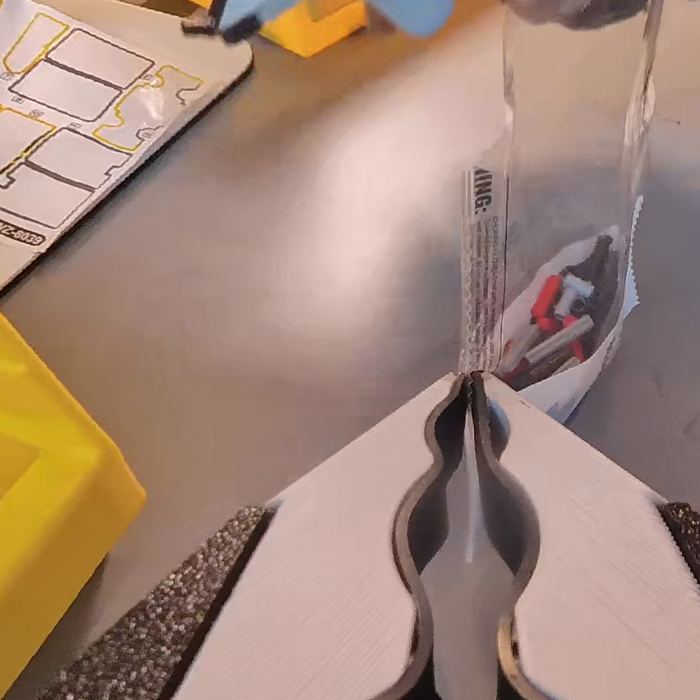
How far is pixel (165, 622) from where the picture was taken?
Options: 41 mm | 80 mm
80 mm
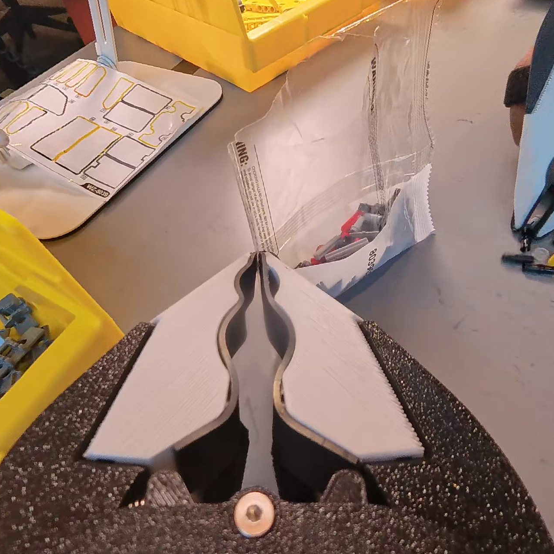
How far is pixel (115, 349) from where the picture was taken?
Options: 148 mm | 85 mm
85 mm
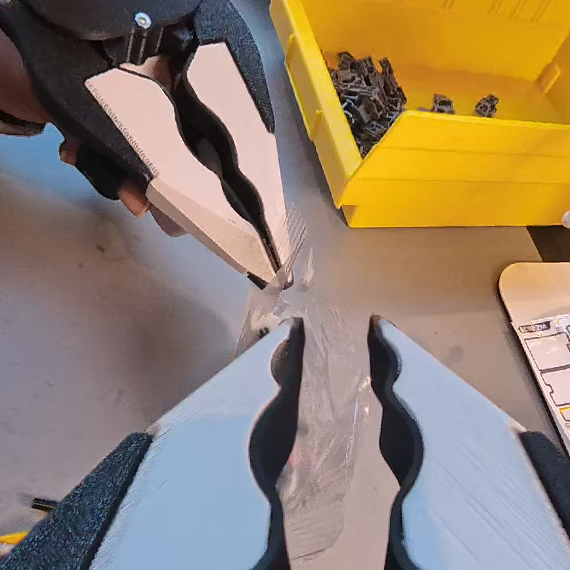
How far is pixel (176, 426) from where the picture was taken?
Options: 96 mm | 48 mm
96 mm
